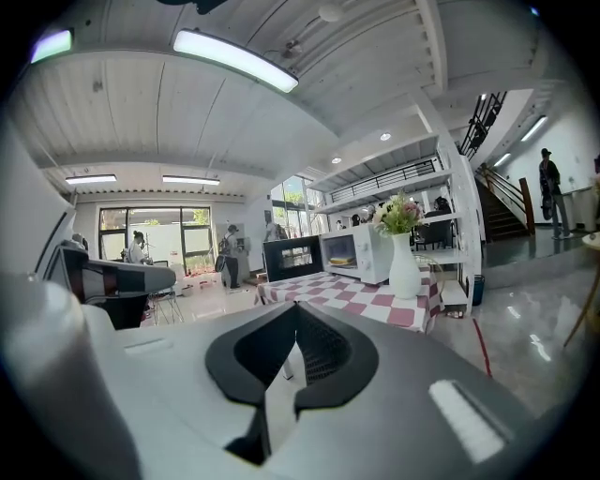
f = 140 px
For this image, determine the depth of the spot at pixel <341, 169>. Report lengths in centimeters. 174 centimeters
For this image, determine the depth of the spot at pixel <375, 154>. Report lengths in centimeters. 141 centimeters
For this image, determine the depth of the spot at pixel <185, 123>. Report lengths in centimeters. 139 centimeters
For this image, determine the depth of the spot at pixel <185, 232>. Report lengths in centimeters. 367 centimeters
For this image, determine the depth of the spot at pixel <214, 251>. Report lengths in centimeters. 409 centimeters
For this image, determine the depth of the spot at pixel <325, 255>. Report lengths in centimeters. 88 centimeters
